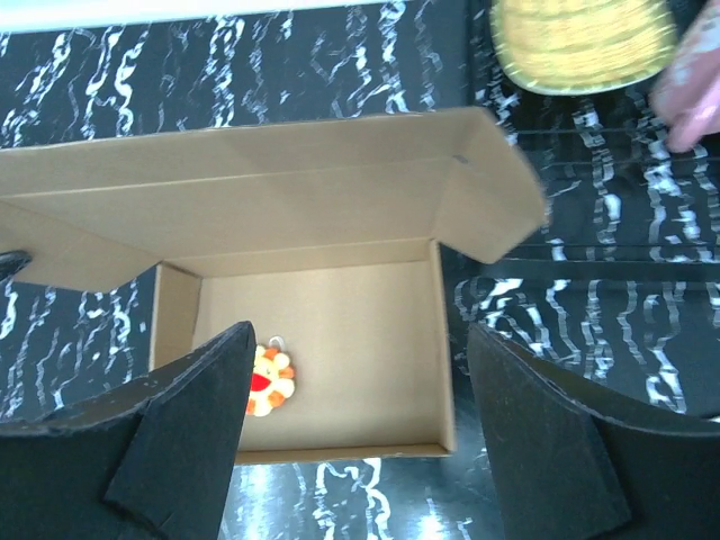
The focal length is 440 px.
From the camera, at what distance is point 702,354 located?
15.57 inches

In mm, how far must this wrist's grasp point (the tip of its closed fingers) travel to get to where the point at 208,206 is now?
159

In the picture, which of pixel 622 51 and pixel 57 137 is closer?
pixel 622 51

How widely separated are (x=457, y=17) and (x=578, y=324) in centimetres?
38.3

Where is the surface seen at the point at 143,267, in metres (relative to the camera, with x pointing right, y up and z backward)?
(-0.193, 0.007, -0.383)

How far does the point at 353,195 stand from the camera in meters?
0.261

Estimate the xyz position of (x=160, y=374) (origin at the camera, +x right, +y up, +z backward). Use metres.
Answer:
(-0.046, -0.023, -0.100)

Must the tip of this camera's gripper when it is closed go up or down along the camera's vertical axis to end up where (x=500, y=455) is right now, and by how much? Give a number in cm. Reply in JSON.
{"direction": "down", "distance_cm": 2.8}

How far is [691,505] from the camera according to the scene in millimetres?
53

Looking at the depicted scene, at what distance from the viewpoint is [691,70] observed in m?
0.386

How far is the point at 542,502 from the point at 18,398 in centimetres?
56.8

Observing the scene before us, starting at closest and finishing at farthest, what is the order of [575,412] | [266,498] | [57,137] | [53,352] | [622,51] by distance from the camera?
[575,412], [266,498], [622,51], [53,352], [57,137]

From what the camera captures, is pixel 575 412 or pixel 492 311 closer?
pixel 575 412

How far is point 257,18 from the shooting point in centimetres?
56.2

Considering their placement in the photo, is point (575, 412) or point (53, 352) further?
point (53, 352)

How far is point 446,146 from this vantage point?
20.4 cm

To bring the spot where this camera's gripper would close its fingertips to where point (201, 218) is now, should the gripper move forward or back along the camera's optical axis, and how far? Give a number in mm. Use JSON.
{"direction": "forward", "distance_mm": 139}

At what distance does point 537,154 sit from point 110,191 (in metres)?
0.403

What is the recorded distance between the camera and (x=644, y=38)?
17.32 inches

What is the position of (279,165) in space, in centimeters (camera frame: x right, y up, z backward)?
(-4.2, 5.3, -21.6)

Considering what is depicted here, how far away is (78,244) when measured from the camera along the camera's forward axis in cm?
30.2

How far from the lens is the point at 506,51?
447 mm

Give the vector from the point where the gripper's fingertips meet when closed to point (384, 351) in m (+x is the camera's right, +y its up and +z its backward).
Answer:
(0.021, -0.056, -0.284)

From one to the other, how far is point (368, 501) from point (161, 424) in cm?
36.9

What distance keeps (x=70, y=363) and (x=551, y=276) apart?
20.25 inches

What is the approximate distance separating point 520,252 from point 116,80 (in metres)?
0.546

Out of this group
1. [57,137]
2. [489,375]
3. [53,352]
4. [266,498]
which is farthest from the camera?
[57,137]
